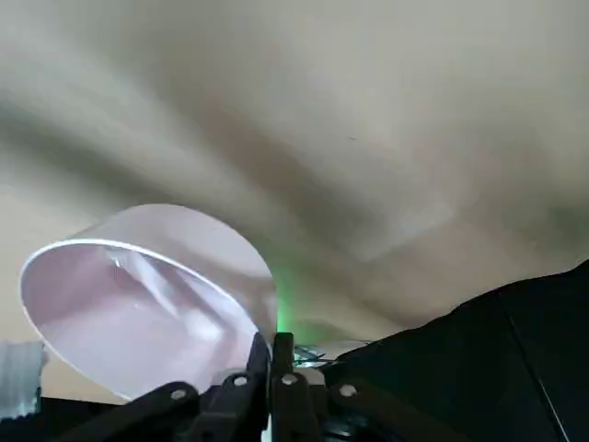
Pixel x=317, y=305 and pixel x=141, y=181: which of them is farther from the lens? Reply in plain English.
Comparing pixel x=141, y=181 and pixel x=317, y=305, the more distant object is pixel x=317, y=305.
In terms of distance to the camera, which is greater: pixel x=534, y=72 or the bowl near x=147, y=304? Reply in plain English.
Measured from the camera, the farther of pixel x=534, y=72 and the bowl near x=147, y=304 is pixel x=534, y=72.
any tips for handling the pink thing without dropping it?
Keep a firm but gentle grip on its wall and move slowly, since the surface looks smooth and could slip.
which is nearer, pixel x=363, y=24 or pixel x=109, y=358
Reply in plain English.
Comparing pixel x=363, y=24 with pixel x=109, y=358, the nearer to the camera is pixel x=109, y=358.
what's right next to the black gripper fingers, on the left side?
a pale pink bowl
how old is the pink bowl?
can't tell from the photo
